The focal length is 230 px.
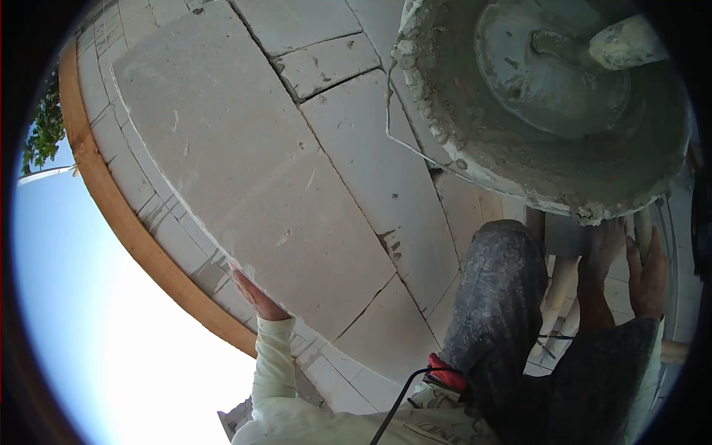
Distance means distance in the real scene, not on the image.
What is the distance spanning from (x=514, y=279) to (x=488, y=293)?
0.038 meters

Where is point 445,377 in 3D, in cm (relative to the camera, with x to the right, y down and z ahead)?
(15.3, 28.9, 33.2)

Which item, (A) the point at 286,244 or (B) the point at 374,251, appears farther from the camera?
(B) the point at 374,251

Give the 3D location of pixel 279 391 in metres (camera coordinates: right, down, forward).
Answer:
(-0.149, 0.298, 0.299)

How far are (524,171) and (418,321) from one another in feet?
1.651

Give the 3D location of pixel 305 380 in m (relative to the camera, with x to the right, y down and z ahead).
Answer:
(-0.375, 1.023, 1.179)

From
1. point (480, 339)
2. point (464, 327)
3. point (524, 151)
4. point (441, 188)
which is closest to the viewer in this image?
point (524, 151)

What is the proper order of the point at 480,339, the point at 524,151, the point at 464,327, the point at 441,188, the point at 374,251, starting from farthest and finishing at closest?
the point at 441,188 → the point at 374,251 → the point at 464,327 → the point at 480,339 → the point at 524,151

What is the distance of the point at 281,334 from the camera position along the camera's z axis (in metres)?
0.322

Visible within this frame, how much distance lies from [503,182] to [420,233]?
0.326 m

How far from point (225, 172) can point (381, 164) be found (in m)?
0.256

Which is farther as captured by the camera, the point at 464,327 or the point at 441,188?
the point at 441,188

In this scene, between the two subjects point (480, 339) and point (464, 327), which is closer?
point (480, 339)

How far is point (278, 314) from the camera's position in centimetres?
32.1

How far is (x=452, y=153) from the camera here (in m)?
0.183

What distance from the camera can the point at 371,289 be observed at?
0.418 m

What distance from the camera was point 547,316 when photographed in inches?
19.38

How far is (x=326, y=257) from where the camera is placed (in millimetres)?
344

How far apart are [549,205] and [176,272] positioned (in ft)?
4.310

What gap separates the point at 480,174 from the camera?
0.178m

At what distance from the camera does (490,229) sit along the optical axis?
0.876ft

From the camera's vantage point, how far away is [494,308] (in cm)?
22.9

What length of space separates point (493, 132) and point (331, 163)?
0.740 feet
